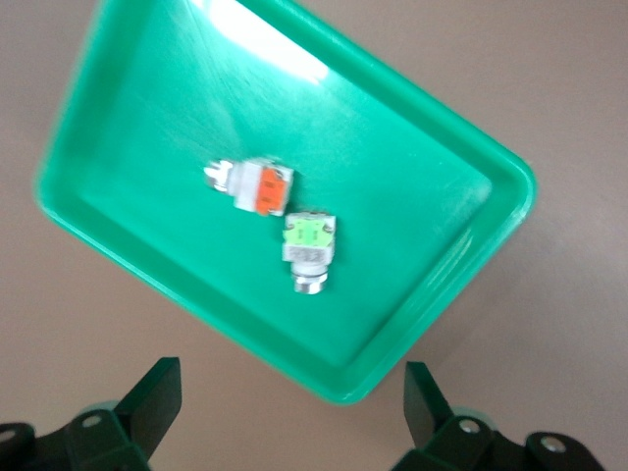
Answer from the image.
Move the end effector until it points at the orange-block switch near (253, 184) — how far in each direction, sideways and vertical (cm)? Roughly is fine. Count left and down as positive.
(+4, -9)
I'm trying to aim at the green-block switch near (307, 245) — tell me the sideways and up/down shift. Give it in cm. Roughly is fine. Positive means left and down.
(+0, -5)
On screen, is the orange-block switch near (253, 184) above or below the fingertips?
above
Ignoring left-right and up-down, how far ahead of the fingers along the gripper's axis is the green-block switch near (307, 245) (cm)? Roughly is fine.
13
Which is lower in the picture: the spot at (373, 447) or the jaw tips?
the spot at (373, 447)
